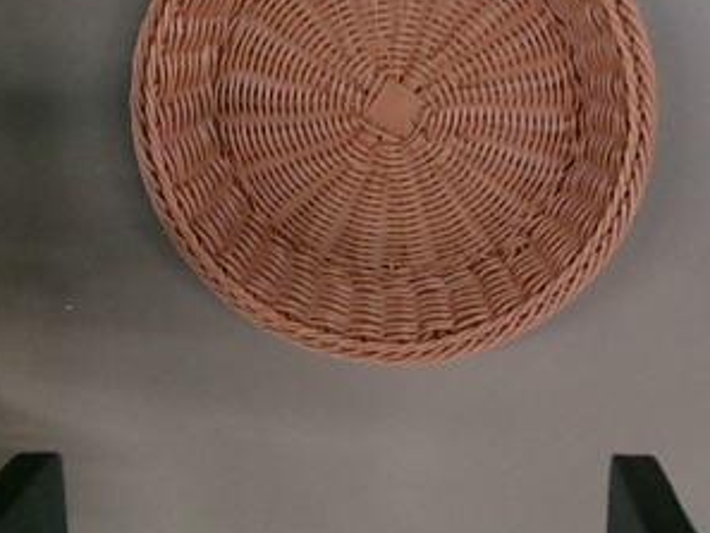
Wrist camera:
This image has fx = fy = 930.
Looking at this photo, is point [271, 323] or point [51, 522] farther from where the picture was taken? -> point [271, 323]
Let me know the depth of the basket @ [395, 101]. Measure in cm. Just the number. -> 55.2
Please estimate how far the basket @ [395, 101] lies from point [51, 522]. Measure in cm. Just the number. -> 42.9
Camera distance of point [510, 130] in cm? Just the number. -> 54.7
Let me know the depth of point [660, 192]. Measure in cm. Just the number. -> 56.4
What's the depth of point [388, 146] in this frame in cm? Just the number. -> 56.3
